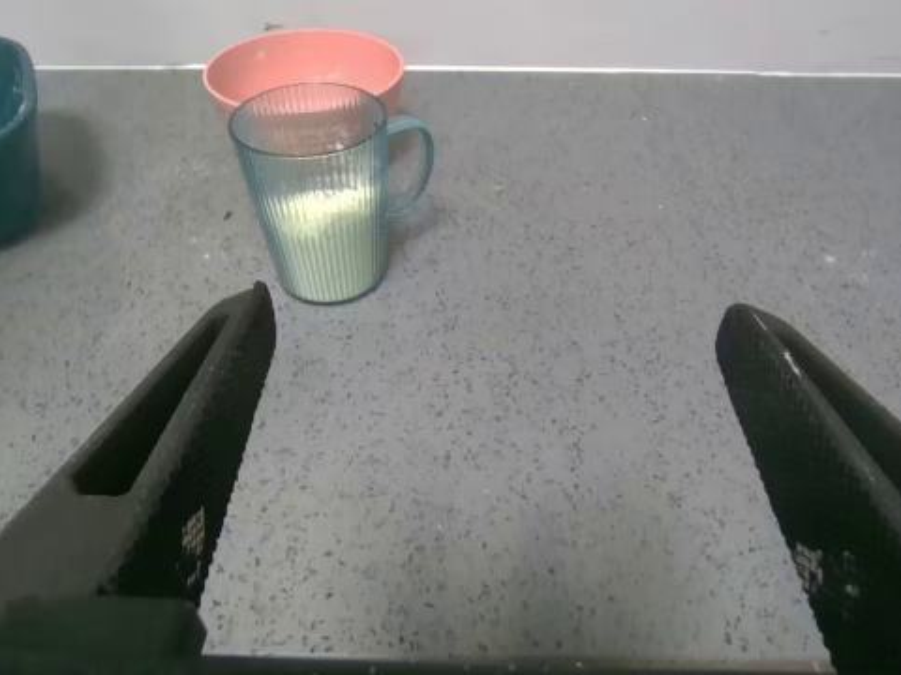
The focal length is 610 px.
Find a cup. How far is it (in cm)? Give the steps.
Location: (312, 130)
Endpoints: (313, 84), (379, 281)
Apparent span = sqrt((379 - 313)^2 + (281 - 84)^2) = 208 px
Actual span: about 12.4 cm
Depth = focal length * actual span / apparent span = 610 * 12.4 / 208 = 36.4 cm
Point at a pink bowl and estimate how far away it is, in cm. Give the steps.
Location: (288, 57)
Endpoints: (203, 74), (402, 72)
Apparent span = sqrt((402 - 203)^2 + (74 - 72)^2) = 199 px
Actual span: about 14.8 cm
Depth = focal length * actual span / apparent span = 610 * 14.8 / 199 = 45.4 cm
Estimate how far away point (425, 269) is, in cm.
41.1
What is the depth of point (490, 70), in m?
0.629
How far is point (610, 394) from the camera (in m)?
0.338
